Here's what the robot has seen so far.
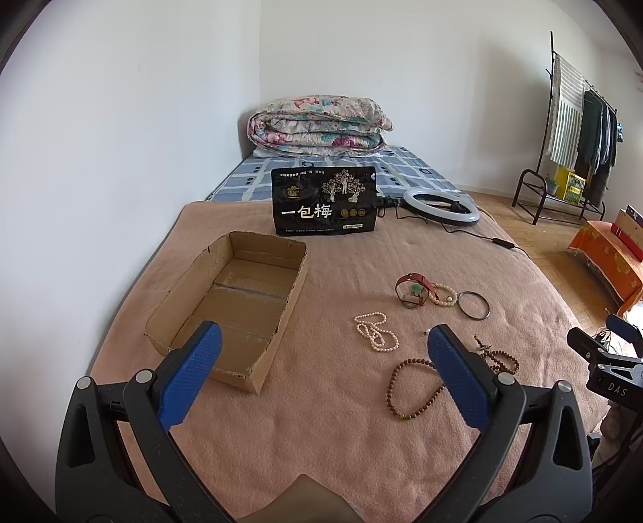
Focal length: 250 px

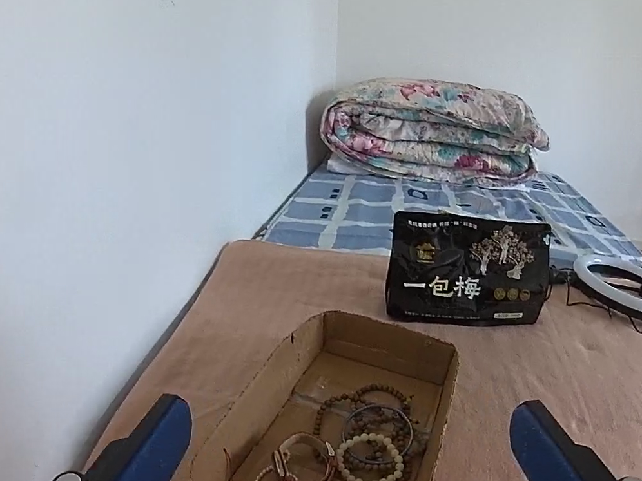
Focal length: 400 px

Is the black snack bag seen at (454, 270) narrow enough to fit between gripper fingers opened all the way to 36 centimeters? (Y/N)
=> Y
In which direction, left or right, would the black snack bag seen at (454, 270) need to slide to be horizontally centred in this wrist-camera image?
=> left
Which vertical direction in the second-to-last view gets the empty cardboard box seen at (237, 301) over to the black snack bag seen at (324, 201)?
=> up
